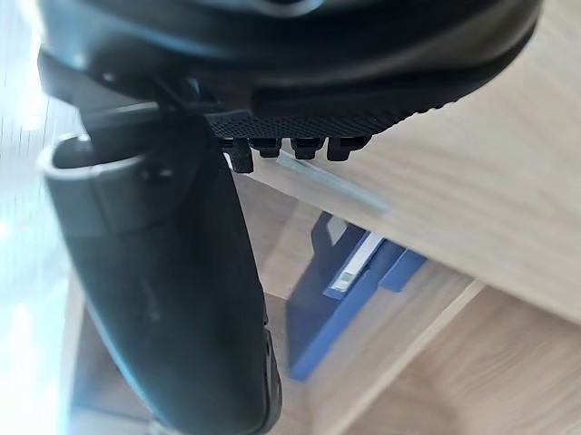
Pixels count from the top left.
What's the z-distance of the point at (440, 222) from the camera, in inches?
10

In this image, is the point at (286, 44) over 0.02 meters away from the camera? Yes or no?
yes

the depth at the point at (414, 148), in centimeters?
22

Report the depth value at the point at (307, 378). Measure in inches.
20

